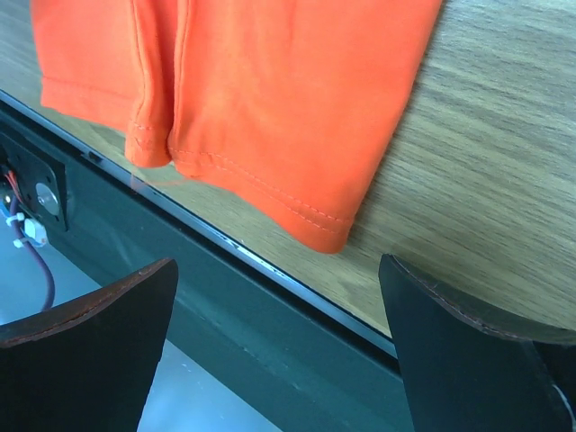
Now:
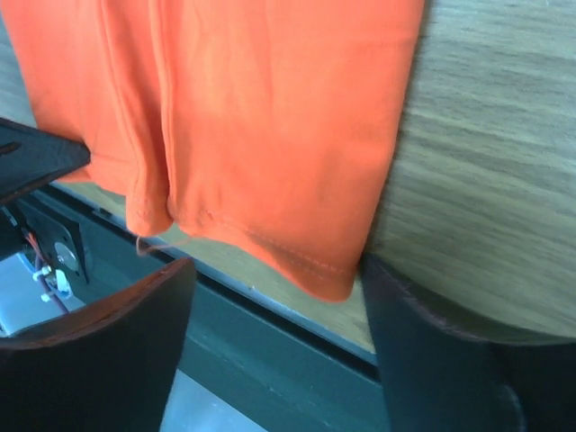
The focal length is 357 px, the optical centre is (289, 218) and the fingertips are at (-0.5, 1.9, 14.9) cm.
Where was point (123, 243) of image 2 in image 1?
[111, 189]
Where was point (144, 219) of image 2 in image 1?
[143, 148]
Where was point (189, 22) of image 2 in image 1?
out of view
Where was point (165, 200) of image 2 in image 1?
[166, 134]
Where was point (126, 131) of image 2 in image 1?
[137, 52]
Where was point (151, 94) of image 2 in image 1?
[167, 22]
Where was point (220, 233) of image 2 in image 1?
[217, 177]
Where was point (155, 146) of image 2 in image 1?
[164, 74]
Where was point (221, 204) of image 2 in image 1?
[224, 146]
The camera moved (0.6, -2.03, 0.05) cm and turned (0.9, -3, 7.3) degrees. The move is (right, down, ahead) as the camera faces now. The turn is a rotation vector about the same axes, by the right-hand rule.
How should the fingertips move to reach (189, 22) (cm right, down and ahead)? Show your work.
Match in image 1: out of view, so can't triangulate
Depth by eye ≈ 13.6 cm
Right of the camera = (x - centre x) * depth / focal length = (189 - 289) * 13.6 / 357 = -3.8 cm
Down from the camera = (y - centre y) * depth / focal length = (22 - 218) * 13.6 / 357 = -7.5 cm
Offset = (right, down, depth) - fingertips = (-3.8, -7.5, 13.6) - (-0.5, 1.9, 14.9) = (-3.3, -9.4, -1.3) cm
Between the fingers? no
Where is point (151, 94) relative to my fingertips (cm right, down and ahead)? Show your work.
Match in image 1: (167, 22)
Lens distortion: small
Without the rotation = (167, 22) rotated by (-0.9, 3, -7.3) degrees = (166, 48)
Disparity in y = 48 - 94 = -46 px
Pixels from centre = 48 - 218 = -170 px
Depth = (focal length * move down - pixels from centre * move ahead) / disparity = (357 * (-2.03) - (-170) * 0.05) / (-46) = (-724.71 - (-8.5)) / (-46) = -716.21 / (-46) = 15.6 cm
Right of the camera = (x - centre x) * depth / focal length = (151 - 289) * 15.6 / 357 = -6.0 cm
Down from the camera = (y - centre y) * depth / focal length = (94 - 218) * 15.6 / 357 = -5.4 cm
Offset = (right, down, depth) - fingertips = (-6.0, -5.4, 15.6) - (-0.5, 1.9, 14.9) = (-5.5, -7.3, 0.7) cm
Between the fingers? no
